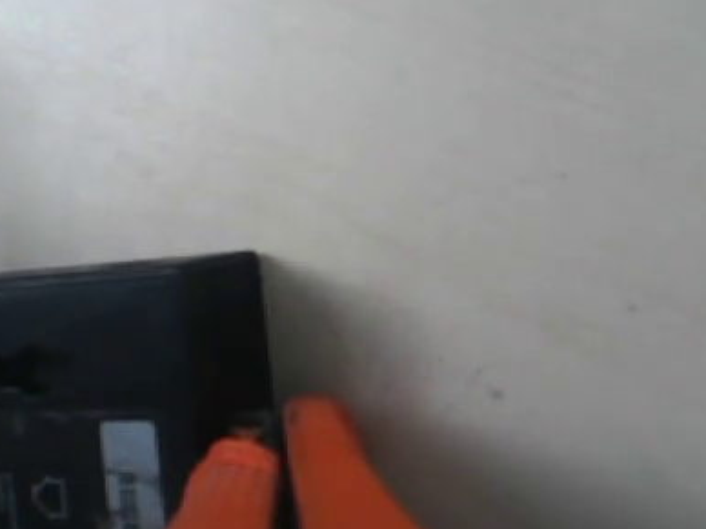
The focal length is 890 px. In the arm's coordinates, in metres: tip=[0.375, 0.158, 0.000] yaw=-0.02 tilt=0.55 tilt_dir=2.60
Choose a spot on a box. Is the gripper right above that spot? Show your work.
Box: pixel (60, 440)
Where the gripper would land: (357, 435)
Error right in the picture ≈ -0.023 m
Error up in the picture ≈ 0.008 m
Picture right, in the arm's axes = (cos(yaw), sin(yaw)) = (cos(-0.02), sin(-0.02)) = (1.000, -0.020)
Picture up, in the arm's axes = (-sin(yaw), cos(yaw)) = (0.020, 1.000)
Move = error right × picture right + error up × picture up = -0.023 × (1.000, -0.020) + 0.008 × (0.020, 1.000) = (-0.023, 0.008) m
New position = tip + move = (0.375, 0.158) + (-0.023, 0.008) = (0.352, 0.166) m
Distance to move = √((-0.023)² + 0.008²) = 0.024 m
Lined up (within 0.02 m)? 0.024 ≥ 0.02, so no
